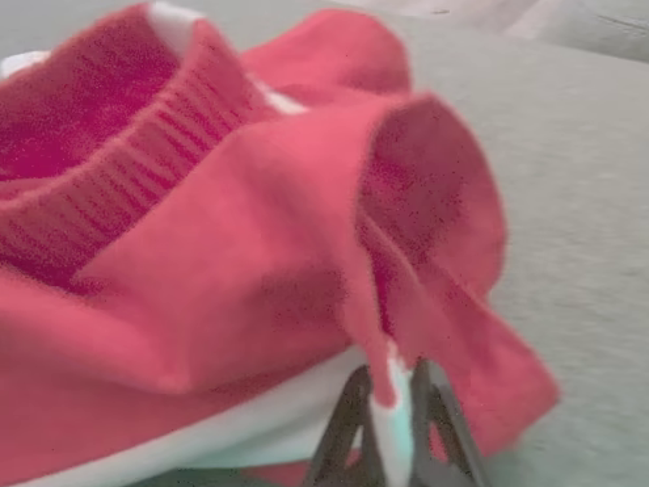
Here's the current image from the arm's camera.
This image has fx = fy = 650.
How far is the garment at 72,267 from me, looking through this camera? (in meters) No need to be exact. It's about 0.12 m away.
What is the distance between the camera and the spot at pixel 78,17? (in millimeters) 363 mm or so.
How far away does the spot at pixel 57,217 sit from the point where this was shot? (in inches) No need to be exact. The camera is 5 in from the spot at pixel 57,217.
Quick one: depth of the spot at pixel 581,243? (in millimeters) About 179 mm from the camera.
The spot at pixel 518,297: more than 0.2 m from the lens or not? No
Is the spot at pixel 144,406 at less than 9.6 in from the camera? Yes
